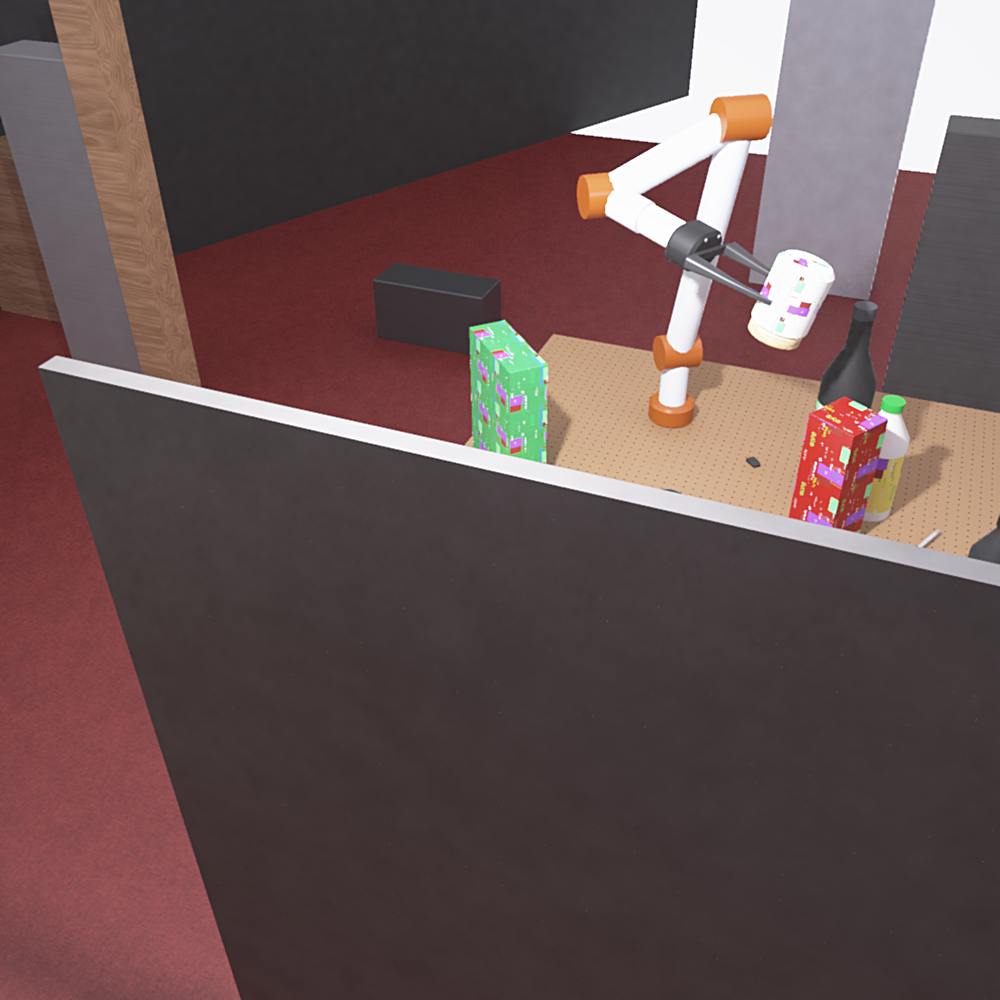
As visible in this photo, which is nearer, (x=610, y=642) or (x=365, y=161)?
(x=610, y=642)

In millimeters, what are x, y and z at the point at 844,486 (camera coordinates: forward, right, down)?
(1335, 458, -18)

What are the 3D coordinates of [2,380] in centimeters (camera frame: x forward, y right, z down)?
(346.8, -171.8, -41.3)

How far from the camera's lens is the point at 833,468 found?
1331 millimetres

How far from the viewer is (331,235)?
14.760 feet

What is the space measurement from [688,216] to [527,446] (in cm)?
348.6

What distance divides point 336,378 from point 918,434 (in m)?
2.211

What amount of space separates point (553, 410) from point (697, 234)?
1.686 feet

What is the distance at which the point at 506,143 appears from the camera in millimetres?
5388

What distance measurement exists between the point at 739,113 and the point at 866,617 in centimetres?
87.4

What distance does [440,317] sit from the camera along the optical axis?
353.5 cm

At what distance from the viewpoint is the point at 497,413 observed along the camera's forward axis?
4.889ft

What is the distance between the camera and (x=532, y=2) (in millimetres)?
5098

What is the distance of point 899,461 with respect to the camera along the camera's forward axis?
1.416 m

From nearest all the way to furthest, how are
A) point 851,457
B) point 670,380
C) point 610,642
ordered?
point 610,642 → point 851,457 → point 670,380

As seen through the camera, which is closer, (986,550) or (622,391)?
(986,550)

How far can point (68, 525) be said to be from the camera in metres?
2.802

